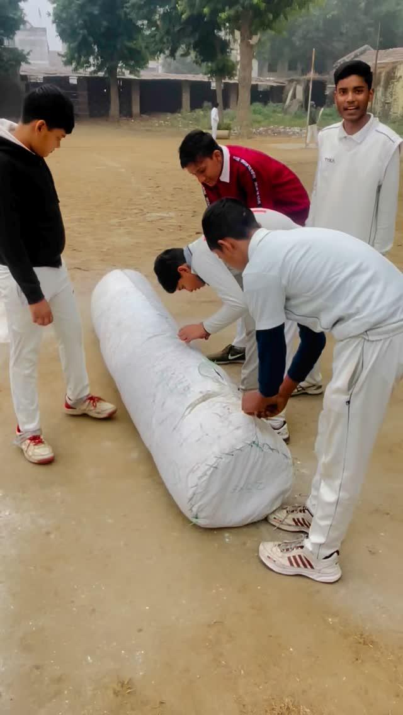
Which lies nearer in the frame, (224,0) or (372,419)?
(372,419)

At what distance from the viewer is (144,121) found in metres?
30.1

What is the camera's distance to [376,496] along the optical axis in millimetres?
2930

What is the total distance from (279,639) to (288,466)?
0.76 m

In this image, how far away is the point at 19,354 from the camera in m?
2.99

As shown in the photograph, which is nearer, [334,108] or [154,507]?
[154,507]

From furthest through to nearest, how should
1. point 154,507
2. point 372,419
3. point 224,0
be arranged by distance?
point 224,0 → point 154,507 → point 372,419

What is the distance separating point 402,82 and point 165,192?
1988 centimetres

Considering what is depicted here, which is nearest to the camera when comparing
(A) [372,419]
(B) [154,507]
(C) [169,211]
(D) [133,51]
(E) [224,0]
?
(A) [372,419]

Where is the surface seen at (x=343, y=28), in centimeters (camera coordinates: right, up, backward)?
(994, 2303, -4106)

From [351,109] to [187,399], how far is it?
65.5 inches

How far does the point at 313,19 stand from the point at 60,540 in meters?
45.4

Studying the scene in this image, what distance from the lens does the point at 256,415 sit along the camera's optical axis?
2.51 metres

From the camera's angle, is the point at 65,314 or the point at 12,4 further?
the point at 12,4

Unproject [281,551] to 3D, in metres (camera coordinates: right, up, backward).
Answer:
(0.34, -0.82, -2.48)

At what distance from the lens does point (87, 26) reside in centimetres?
2723

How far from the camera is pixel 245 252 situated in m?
2.06

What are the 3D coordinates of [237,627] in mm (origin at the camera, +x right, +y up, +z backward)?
(136, -1011, -2197)

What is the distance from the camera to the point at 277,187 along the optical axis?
3221mm

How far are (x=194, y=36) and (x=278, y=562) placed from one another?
2702cm

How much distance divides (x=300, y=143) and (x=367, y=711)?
20803 millimetres

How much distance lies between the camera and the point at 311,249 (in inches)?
78.0

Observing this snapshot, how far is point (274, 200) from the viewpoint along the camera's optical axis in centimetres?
326
